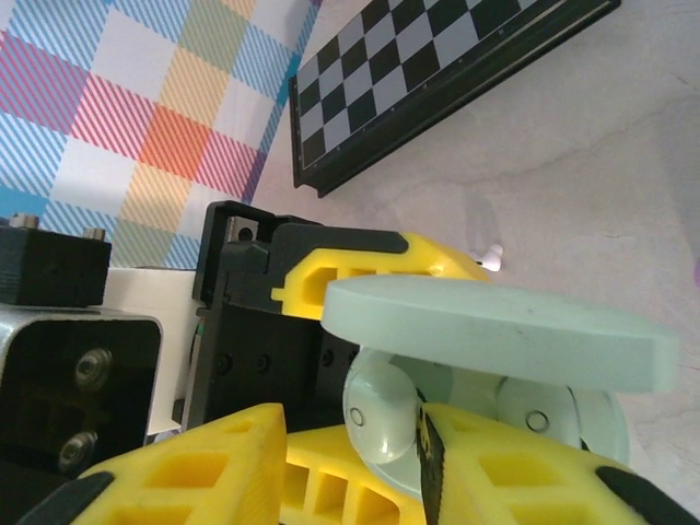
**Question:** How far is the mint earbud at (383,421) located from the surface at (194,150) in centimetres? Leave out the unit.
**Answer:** 65.8

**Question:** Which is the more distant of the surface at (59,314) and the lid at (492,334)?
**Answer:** surface at (59,314)

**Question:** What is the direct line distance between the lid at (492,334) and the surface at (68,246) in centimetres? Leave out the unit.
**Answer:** 9.1

